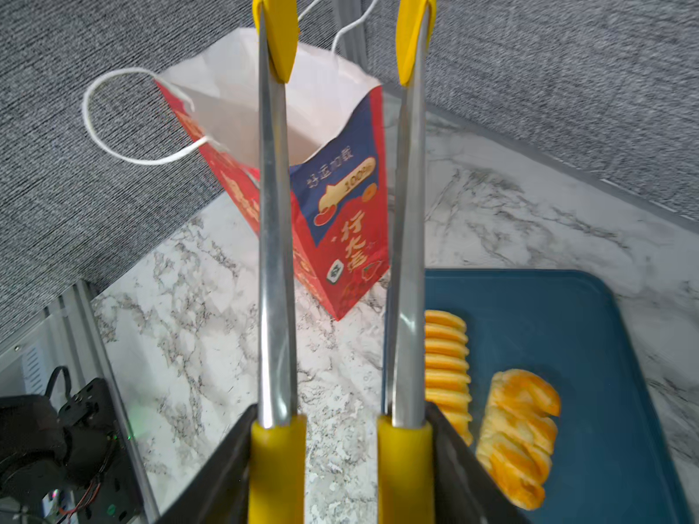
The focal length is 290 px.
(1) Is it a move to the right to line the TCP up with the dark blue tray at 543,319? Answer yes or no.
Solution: yes
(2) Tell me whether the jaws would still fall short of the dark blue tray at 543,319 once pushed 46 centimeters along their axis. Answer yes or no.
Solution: no
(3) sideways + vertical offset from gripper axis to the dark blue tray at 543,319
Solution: right: 24.5 centimeters, down: 13.9 centimeters
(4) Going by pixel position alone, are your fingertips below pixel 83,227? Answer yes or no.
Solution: yes
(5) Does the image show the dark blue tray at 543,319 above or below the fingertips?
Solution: above
